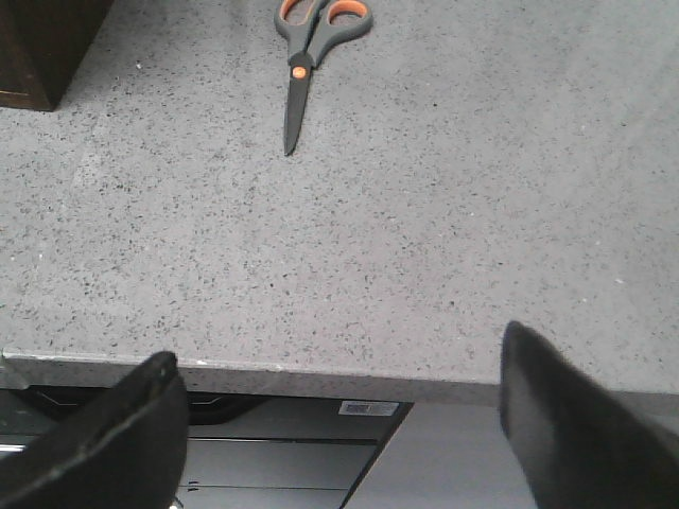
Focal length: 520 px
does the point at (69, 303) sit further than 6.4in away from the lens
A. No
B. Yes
B
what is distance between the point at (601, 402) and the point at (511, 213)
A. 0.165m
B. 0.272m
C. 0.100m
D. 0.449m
B
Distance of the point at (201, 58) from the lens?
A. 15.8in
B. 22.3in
A
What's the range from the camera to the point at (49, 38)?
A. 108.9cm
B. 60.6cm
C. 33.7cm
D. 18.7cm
C
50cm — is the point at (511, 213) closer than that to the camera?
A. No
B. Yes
B
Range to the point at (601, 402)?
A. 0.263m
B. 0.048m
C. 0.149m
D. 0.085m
D
